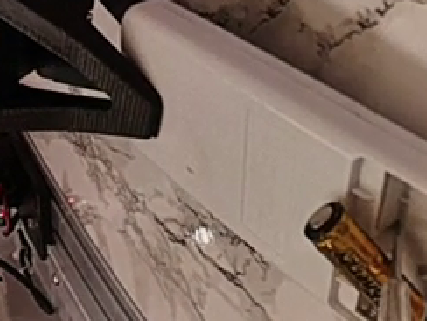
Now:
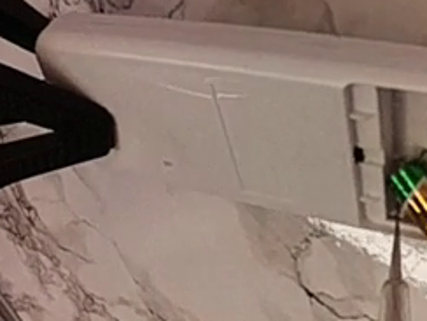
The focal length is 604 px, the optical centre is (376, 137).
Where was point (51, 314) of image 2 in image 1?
[108, 221]
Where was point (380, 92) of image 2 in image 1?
moved
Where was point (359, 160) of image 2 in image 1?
moved
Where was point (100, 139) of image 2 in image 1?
moved
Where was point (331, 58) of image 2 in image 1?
moved
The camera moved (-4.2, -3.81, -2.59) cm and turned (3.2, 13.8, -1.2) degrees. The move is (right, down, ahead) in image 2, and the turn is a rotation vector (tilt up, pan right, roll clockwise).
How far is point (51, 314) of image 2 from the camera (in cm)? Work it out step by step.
Match in image 1: (108, 221)
Lens distortion: too large to triangulate
Depth ≈ 29.2 cm
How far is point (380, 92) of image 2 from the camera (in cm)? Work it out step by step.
Match in image 1: it moved, so can't triangulate
Depth ≈ 13.0 cm
